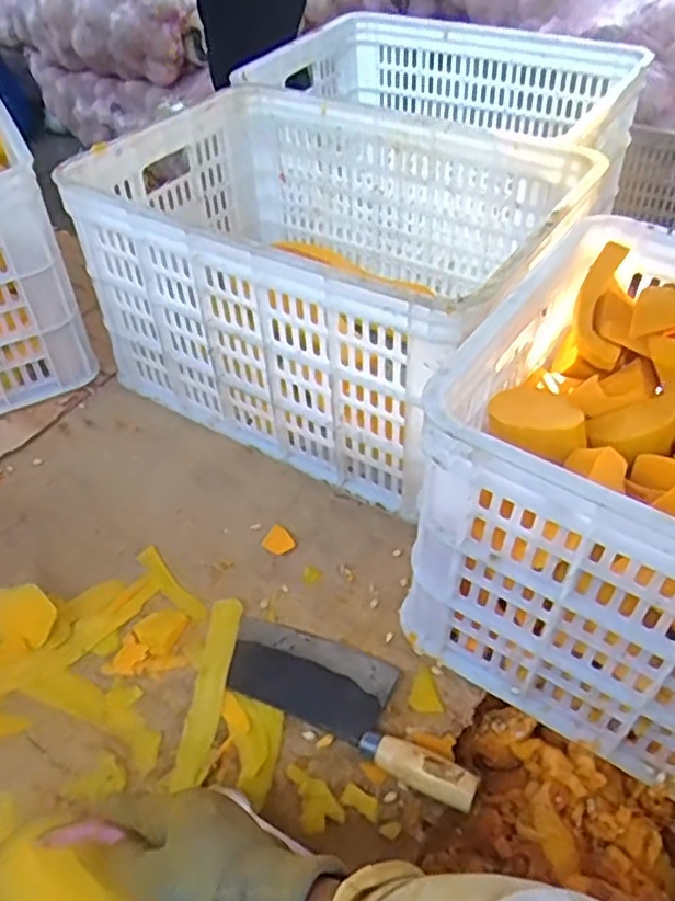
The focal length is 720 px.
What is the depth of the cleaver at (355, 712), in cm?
66.2
